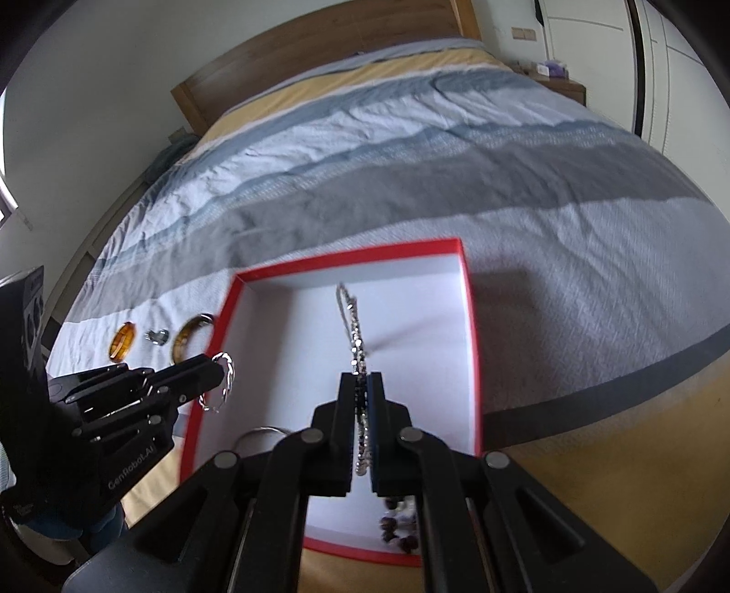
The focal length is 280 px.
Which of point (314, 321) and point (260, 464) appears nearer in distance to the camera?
point (260, 464)

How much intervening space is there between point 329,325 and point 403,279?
0.072 meters

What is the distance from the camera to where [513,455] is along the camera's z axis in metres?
0.133

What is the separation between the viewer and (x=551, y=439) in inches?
5.05

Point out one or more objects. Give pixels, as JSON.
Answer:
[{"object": "silver bead necklace", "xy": [349, 310]}]

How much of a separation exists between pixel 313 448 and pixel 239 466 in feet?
0.073

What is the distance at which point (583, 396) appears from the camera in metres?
0.133

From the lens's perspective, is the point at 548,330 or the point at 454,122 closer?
the point at 548,330

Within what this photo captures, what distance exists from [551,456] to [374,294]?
0.183m

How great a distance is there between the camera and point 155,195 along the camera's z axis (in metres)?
0.907

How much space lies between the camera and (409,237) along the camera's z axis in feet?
0.830

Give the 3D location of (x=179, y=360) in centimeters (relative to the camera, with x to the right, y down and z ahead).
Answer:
(-20.4, 6.0, 26.2)

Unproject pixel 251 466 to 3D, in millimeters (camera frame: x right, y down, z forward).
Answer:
(-32, 47, 68)

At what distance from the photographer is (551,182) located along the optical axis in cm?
24.6

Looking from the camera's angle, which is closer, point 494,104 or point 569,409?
point 569,409

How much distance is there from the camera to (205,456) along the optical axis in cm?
18.1

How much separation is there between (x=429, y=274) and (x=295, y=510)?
20.0 cm

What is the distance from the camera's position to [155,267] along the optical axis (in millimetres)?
445
